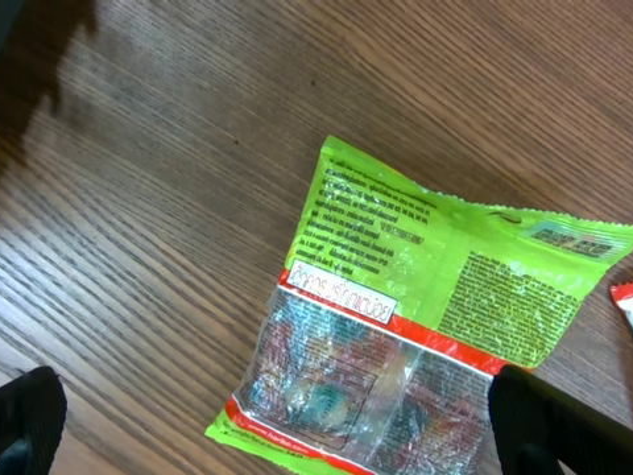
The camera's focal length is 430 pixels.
| the point at (17, 426) depth estimate (mm) | 76 |
| est. distance the point at (309, 195) to the point at (355, 356) (mm) | 76 |
| the point at (501, 182) ↔ the point at (17, 426) distance (mm) | 209 |
| closer to camera (the point at (616, 388) vs the point at (309, 195)) | point at (309, 195) |
| the point at (21, 133) camera distance (mm) | 199 |
| camera range to the point at (501, 182) (mm) | 213 |
| the point at (538, 89) observed depth (mm) | 207 |
